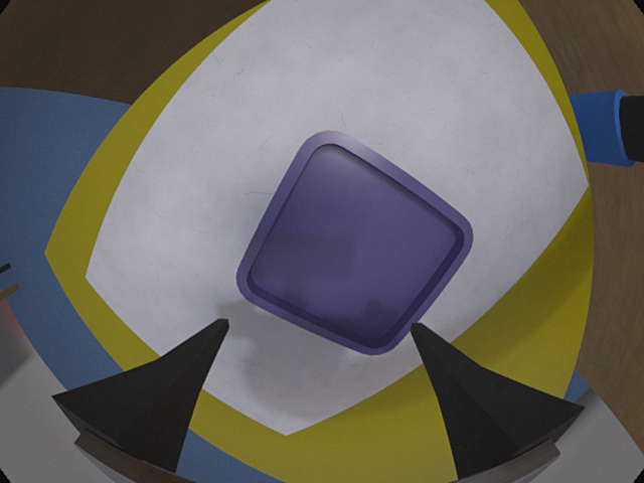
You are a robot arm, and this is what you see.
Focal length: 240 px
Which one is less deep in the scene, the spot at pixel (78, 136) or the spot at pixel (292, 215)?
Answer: The spot at pixel (292, 215)
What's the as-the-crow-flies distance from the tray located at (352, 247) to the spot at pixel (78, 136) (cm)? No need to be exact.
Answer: 158 centimetres
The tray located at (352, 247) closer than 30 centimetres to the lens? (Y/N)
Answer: Y
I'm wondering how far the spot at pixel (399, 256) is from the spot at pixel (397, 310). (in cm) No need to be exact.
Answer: 4 centimetres
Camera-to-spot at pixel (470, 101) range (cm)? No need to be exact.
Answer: 12 centimetres
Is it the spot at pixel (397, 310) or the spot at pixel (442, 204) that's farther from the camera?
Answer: The spot at pixel (397, 310)
